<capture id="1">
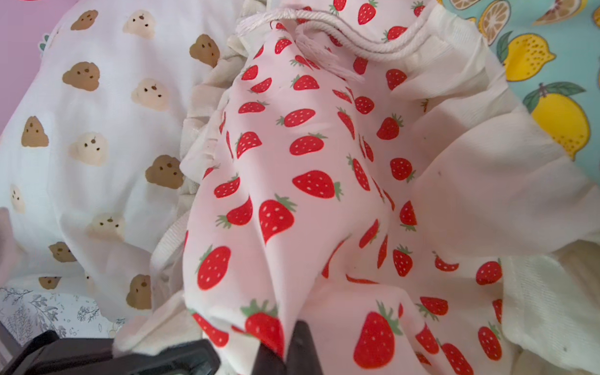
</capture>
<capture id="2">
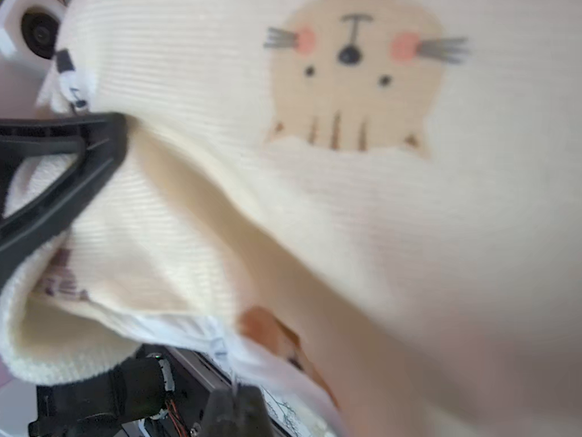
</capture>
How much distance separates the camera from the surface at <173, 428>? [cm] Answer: 42.2 centimetres or so.
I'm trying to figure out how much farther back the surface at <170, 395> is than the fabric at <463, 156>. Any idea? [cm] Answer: 36.8 centimetres.
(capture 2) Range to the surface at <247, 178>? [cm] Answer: Its depth is about 9.2 centimetres.
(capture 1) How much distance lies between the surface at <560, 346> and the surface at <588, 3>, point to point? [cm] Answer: That's roughly 14.4 centimetres.
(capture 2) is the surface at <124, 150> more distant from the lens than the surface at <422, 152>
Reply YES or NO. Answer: YES
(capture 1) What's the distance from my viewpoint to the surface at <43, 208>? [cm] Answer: I'd estimate 34.4 centimetres.
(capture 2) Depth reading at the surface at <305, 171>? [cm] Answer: 8.5 centimetres or so.
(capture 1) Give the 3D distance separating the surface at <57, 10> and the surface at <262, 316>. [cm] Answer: Somewhere around 66.2 centimetres.
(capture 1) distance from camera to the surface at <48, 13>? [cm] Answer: Depth: 50.6 centimetres.
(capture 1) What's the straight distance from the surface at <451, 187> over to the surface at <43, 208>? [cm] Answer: They're about 39.2 centimetres apart.
